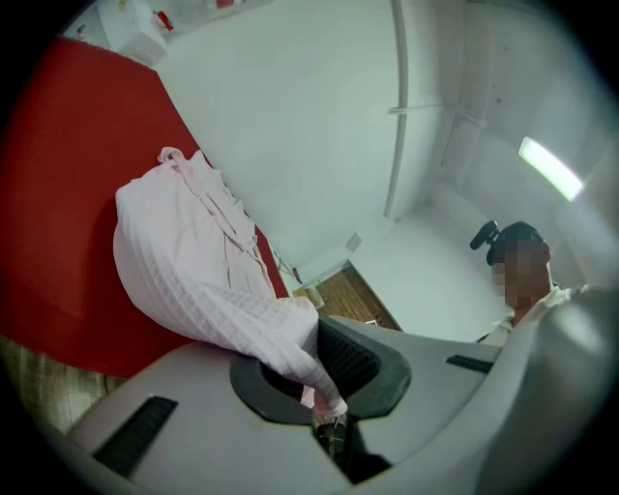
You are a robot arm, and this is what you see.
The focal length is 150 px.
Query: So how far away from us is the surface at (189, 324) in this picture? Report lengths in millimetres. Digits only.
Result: 70
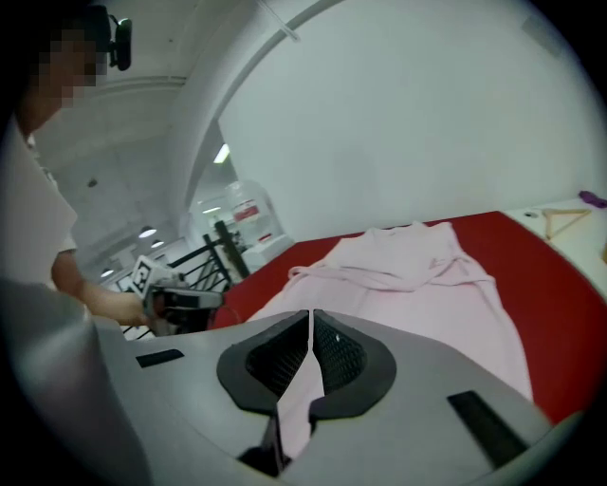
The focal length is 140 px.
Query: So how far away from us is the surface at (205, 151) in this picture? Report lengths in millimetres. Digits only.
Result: 1387
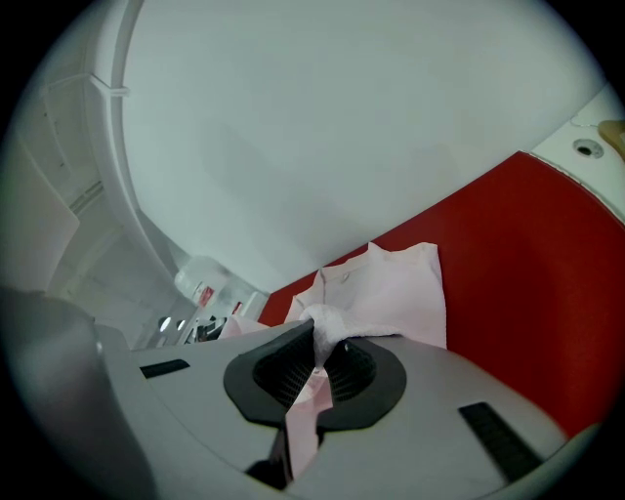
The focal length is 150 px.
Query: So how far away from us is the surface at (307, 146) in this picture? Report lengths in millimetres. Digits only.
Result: 287
